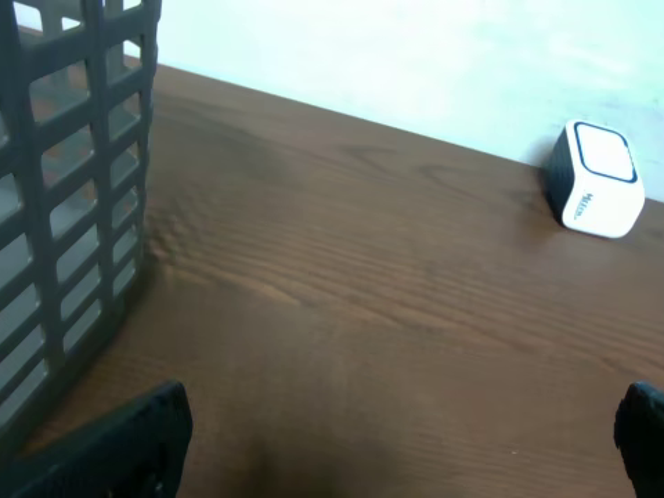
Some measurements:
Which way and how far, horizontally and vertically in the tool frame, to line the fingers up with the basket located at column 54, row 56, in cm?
left 9.7 centimeters; up 6.6 centimeters
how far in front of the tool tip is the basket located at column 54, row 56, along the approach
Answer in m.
0.066 meters
